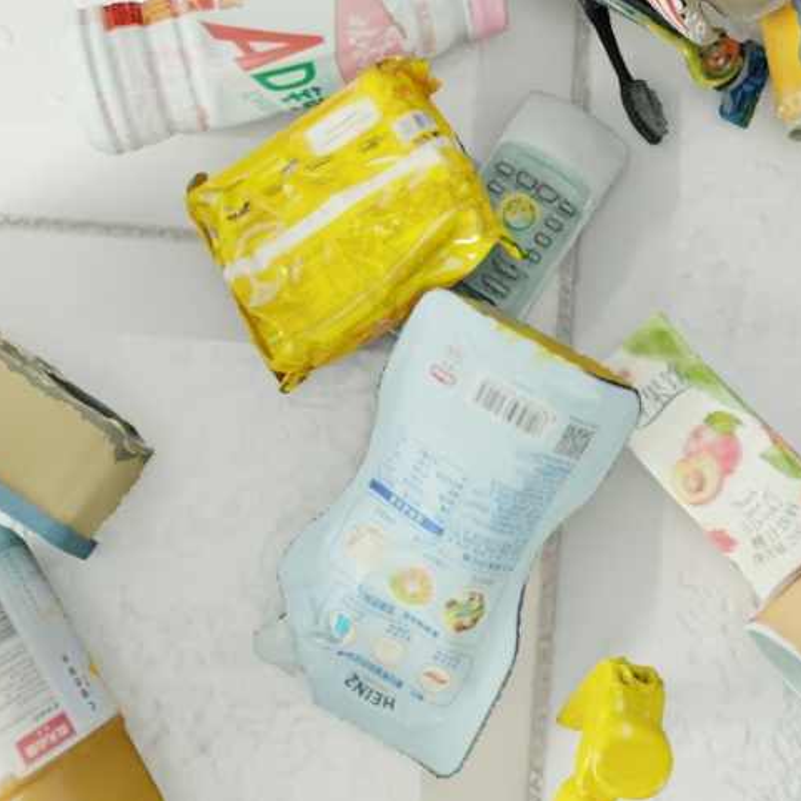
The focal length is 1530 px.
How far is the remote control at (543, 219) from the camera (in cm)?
70.1
